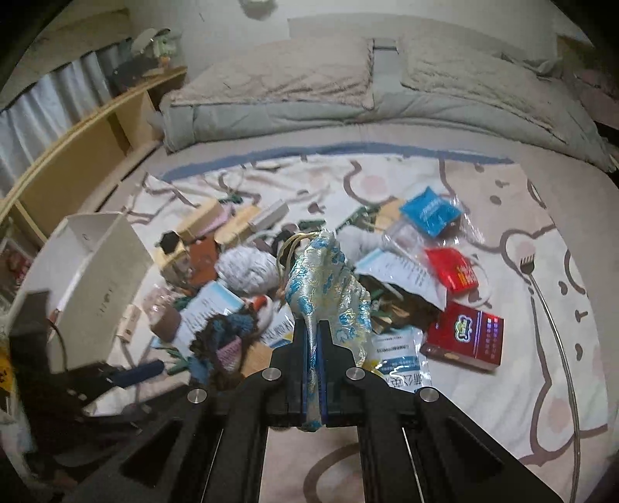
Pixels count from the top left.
Operator: Work out which of the spot at pixel (479, 231) and the spot at pixel (206, 208) is closer to the camera. Reply in plain English.
Robot: Looking at the spot at pixel (479, 231) and the spot at pixel (206, 208), the camera sits closer to the spot at pixel (479, 231).
Operator: the spot at pixel (173, 203) further from lens than the spot at pixel (193, 230)
Answer yes or no.
Robot: Yes
Operator: How far does the spot at pixel (206, 208) sit from the spot at pixel (171, 379)? Reply in plain English.
Robot: The estimated distance from the spot at pixel (206, 208) to the spot at pixel (171, 379) is 27.3 cm.
